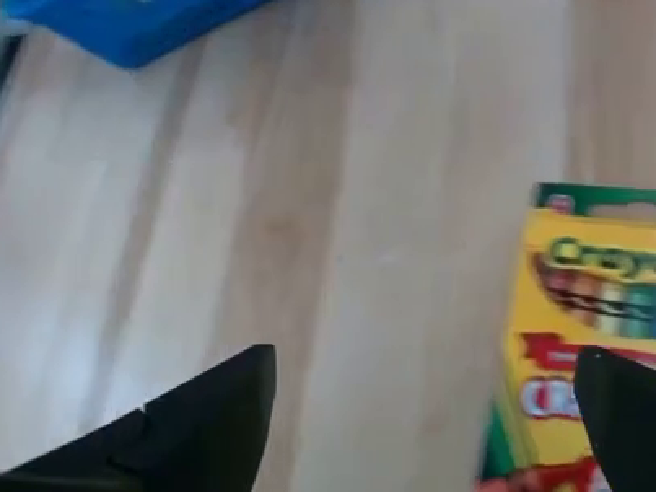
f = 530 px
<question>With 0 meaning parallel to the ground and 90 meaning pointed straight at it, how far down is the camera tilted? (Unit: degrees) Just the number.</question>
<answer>57</answer>
